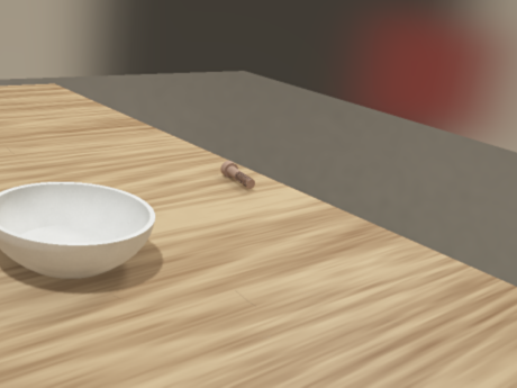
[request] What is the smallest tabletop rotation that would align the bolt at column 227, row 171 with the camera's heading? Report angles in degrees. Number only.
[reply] 33
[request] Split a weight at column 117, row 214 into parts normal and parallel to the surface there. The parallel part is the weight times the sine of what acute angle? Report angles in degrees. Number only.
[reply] 59
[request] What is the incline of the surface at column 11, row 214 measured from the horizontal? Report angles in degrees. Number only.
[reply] 60
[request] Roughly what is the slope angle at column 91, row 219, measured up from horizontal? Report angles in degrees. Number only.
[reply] 47
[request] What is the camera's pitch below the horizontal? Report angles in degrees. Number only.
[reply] 19
